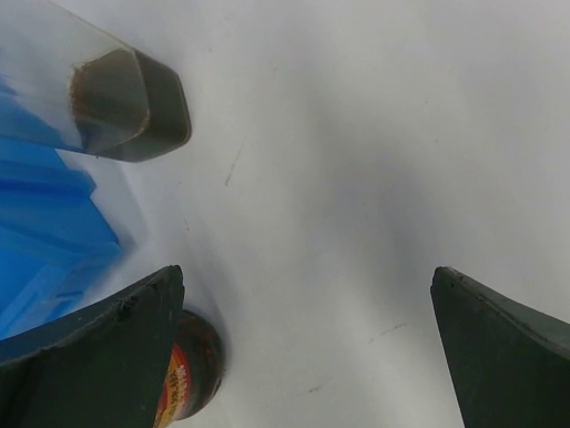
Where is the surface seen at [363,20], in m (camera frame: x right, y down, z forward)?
(0.044, -0.109, 0.244)

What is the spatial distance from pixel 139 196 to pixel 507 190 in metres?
0.224

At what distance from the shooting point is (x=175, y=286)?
5.71 inches

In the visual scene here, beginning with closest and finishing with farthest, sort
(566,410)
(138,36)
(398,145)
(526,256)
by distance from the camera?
(566,410) → (526,256) → (398,145) → (138,36)

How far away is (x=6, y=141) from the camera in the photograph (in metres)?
0.269

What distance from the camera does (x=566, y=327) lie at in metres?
0.087

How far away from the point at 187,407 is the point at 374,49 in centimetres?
22.1

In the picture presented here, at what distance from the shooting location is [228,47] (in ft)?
0.894

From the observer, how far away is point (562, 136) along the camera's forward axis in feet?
0.682

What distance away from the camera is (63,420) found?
81mm

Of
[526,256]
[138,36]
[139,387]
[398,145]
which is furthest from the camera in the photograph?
[138,36]

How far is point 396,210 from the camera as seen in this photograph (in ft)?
0.771

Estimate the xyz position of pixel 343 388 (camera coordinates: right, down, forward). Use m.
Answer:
(0.033, 0.100, 0.243)

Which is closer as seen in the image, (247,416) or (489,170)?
(489,170)

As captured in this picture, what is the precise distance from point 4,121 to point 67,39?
4.6cm

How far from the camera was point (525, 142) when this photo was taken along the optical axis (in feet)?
0.701

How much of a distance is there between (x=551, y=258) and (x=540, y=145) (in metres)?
0.057

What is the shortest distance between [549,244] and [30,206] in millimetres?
273

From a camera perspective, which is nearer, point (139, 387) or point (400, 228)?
point (139, 387)

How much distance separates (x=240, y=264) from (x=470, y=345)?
17.3 cm

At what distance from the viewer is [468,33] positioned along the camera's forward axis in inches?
8.85

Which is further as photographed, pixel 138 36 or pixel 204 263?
pixel 138 36

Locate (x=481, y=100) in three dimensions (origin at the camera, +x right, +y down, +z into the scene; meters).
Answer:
(0.103, -0.059, 0.221)
